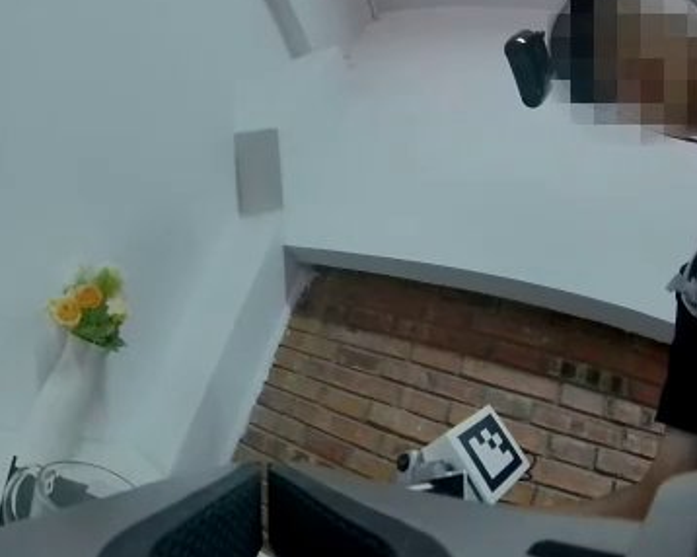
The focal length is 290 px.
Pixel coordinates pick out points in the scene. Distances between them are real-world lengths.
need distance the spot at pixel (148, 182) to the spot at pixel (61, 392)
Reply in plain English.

distance from the spot at pixel (148, 182) to the spot at pixel (61, 392) is roughly 44.9cm

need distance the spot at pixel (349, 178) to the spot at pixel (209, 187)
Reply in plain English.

distance from the spot at pixel (349, 178) to the spot at pixel (209, 187) is roughly 38.9cm

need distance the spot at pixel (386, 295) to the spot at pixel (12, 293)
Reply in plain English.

distance from the spot at pixel (386, 295) to the spot at pixel (12, 293) is roughly 82.4cm

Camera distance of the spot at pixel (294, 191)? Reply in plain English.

Looking through the camera, the spot at pixel (294, 191) is about 79.6cm away.

